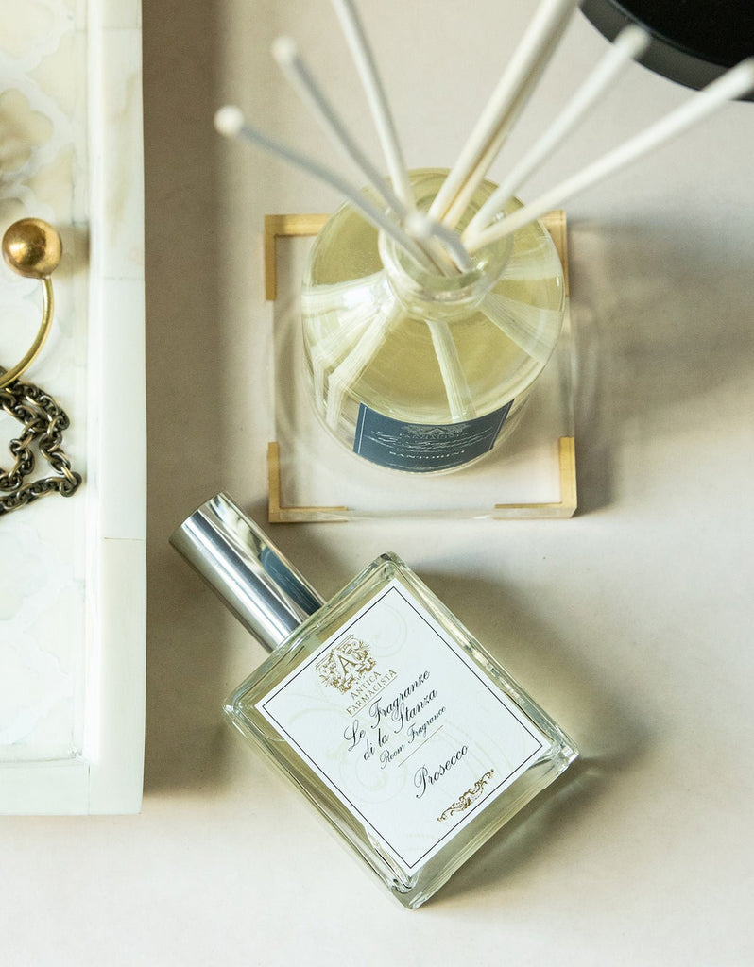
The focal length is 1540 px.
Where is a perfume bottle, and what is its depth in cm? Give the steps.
Location: (376, 705)
Endpoints: (194, 514), (495, 830)
Size in the image = sqrt((495 - 194)**2 + (830 - 514)**2) = 436 px
Physical size ~ 14.2 cm
Distance from the camera = focal length * physical size / size in the image = 1540 * 14.2 / 436 = 50.2 cm
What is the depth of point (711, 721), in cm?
53.7
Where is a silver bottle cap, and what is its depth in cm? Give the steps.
Location: (246, 570)
Endpoints: (194, 513), (296, 627)
Size in the image = sqrt((296 - 194)**2 + (627 - 513)**2) = 153 px
Physical size ~ 5.0 cm
Distance from the camera = focal length * physical size / size in the image = 1540 * 5.0 / 153 = 50.3 cm
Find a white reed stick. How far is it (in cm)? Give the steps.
Location: (564, 121)
Endpoints: (466, 237), (643, 30)
Size in the image = sqrt((643 - 466)**2 + (237 - 30)**2) = 272 px
Physical size ~ 6.2 cm
Distance from the camera = focal length * physical size / size in the image = 1540 * 6.2 / 272 = 35.1 cm
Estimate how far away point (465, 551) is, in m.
0.54
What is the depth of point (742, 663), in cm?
54.0
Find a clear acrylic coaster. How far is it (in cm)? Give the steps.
Location: (398, 493)
Endpoints: (273, 377), (574, 493)
Size in the image = sqrt((574 - 273)**2 + (493 - 377)**2) = 323 px
Physical size ~ 11.3 cm
Distance from the camera = focal length * physical size / size in the image = 1540 * 11.3 / 323 = 53.9 cm
